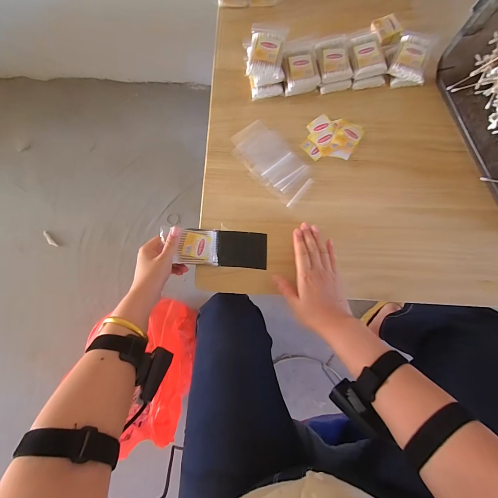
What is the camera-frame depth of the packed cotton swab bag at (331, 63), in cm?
50.0
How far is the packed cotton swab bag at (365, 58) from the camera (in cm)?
49.8
